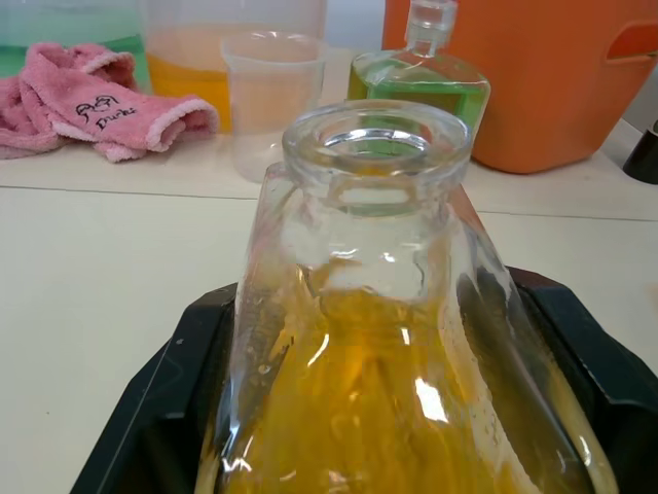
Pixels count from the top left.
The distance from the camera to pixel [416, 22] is 260 millimeters.
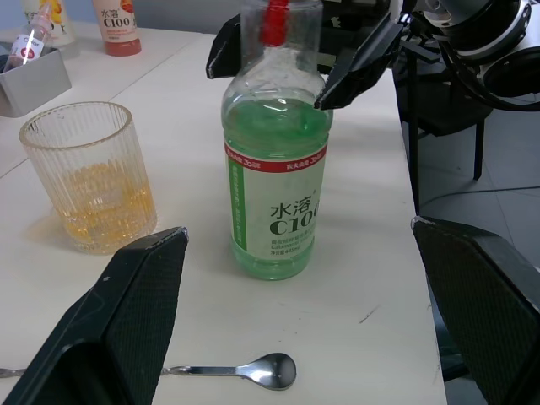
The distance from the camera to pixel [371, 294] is 227 millimeters.
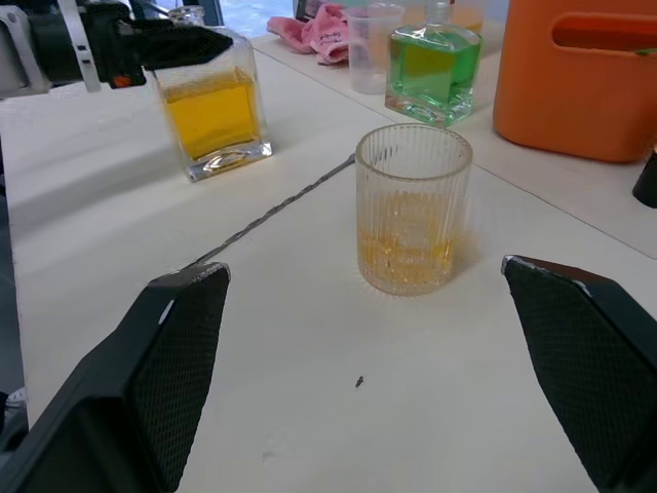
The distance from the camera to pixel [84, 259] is 317 millimeters.
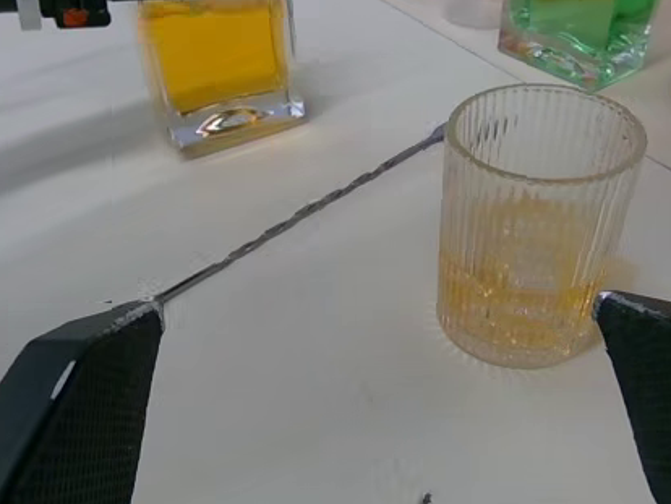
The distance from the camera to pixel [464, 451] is 237 millimeters.
